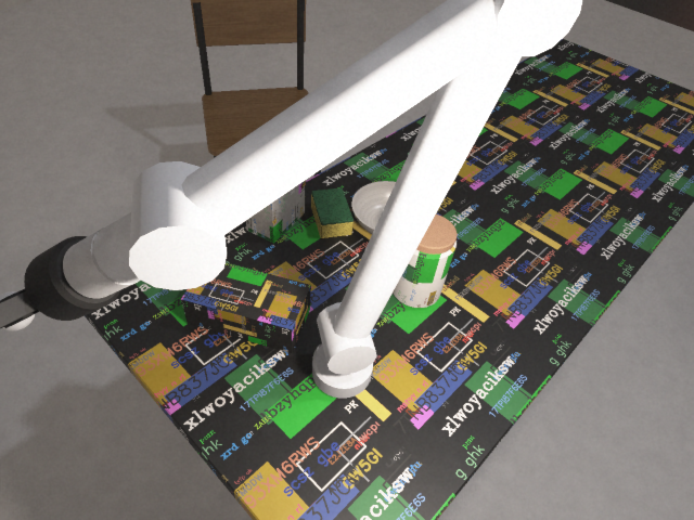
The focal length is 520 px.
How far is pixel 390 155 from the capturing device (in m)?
1.153

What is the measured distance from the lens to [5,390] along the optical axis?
1679 mm

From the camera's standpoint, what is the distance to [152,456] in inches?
61.80

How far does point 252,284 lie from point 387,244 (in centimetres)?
30.6

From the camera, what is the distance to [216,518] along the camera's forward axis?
146.6cm

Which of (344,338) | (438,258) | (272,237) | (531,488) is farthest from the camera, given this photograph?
(531,488)

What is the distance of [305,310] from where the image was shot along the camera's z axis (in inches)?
31.72

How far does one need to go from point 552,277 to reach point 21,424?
1.607 meters

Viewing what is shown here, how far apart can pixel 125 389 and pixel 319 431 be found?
4.054 ft

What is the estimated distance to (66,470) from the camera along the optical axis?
1524 mm

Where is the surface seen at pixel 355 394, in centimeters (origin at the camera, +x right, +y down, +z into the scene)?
(1.2, 19.3, 74.1)

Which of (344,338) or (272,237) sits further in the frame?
(272,237)

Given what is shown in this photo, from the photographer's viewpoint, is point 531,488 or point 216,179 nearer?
point 216,179

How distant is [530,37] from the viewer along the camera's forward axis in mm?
394

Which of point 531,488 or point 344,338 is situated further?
point 531,488

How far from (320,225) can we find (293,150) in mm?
569

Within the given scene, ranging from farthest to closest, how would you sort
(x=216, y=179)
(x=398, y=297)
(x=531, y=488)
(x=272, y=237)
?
(x=531, y=488), (x=272, y=237), (x=398, y=297), (x=216, y=179)

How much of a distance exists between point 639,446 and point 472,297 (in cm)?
123.5

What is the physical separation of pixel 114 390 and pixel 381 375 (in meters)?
1.265

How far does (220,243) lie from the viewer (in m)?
0.369

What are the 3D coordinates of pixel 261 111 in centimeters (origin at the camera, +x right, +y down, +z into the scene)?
(-33.9, -59.4, 206.9)

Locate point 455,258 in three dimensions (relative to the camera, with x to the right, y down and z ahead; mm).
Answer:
(200, -3, 950)

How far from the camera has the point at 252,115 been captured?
2043 millimetres
